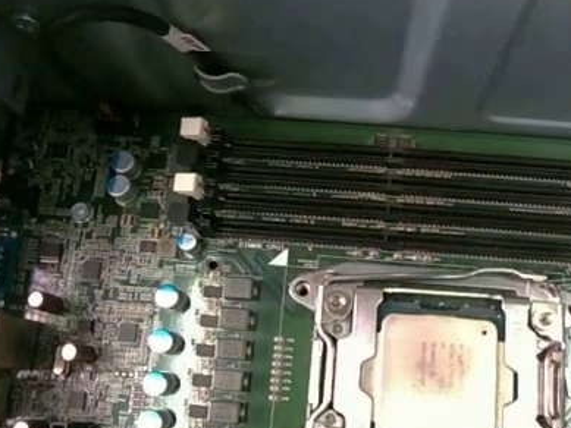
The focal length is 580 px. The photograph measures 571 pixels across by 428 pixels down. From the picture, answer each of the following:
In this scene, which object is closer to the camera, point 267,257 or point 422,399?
point 422,399

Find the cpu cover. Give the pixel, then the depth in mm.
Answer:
(439, 288), 192 mm

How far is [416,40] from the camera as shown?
171mm

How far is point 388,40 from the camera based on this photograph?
174mm

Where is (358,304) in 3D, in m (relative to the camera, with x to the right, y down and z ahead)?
(0.024, 0.030, 0.190)

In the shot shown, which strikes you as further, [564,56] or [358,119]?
[358,119]

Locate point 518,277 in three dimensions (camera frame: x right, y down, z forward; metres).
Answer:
(0.080, 0.022, 0.192)

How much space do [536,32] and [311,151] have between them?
0.08 m

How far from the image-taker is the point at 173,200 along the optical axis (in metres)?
0.20

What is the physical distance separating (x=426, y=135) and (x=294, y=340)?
0.09m

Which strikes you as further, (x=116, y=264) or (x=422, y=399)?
(x=116, y=264)

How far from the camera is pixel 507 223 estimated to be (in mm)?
197

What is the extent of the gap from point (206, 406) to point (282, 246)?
60 millimetres

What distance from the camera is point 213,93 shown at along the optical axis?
21.2 centimetres

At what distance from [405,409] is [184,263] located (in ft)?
0.30

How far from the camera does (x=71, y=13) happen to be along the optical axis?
0.552 ft

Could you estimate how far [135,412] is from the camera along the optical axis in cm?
19.3

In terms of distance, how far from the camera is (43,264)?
21.2 centimetres
